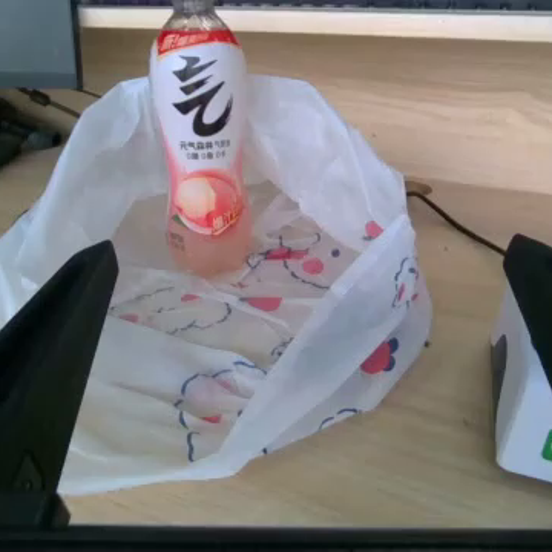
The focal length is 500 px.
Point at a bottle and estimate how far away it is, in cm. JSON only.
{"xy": [198, 77], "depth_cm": 32.1}
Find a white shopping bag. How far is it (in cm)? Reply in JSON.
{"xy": [246, 358], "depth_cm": 31.4}
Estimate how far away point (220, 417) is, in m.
0.267
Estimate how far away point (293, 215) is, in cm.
45.8
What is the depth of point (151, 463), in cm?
23.2
